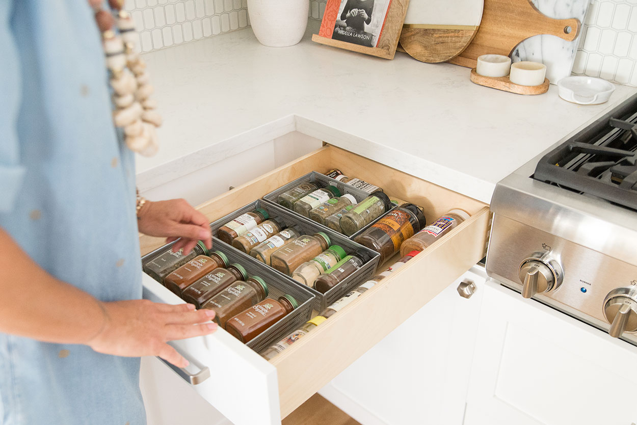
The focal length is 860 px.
Tell me the distance between the white ceramic dish at (585,89) and the stainless steel drawer handle at (190,369). Use m. 0.93 m
Tell me the distance between the range control knob at (539,274) and the spice jar at (260,317). Use m. 0.43 m
Tell me the distance between point (71,218) and point (481,261). Use m. 0.70 m
Tell me the distance between point (385,20) and point (12,311). Use m. 1.14 m
Which is closest to the camera between the spice jar at (260,317) and the white ceramic dish at (585,89)? the spice jar
